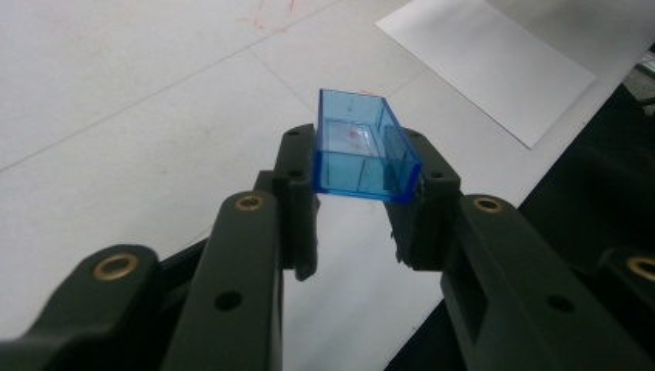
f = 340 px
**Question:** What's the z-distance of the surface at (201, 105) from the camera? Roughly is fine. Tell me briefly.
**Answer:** About 8 inches.

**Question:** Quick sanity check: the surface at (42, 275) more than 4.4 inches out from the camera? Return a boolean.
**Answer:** true

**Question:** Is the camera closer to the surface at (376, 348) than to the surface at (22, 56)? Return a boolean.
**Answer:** true

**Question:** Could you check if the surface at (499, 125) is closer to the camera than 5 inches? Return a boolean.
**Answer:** false

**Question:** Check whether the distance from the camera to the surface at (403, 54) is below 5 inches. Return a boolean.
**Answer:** false

